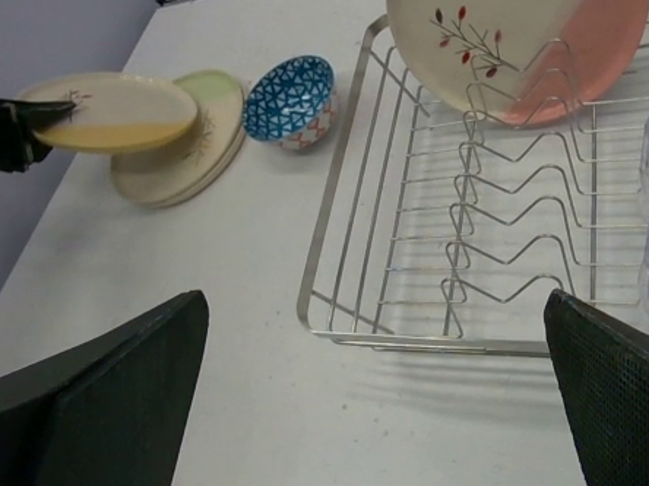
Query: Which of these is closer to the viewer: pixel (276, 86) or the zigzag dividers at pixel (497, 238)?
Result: zigzag dividers at pixel (497, 238)
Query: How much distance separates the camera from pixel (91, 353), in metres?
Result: 0.104
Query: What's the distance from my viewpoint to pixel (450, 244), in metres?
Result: 0.493
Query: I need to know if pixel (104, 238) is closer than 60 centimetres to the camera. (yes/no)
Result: No.
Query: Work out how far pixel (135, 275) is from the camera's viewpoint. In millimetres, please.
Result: 702
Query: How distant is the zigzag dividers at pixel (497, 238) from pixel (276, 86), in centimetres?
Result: 32.4
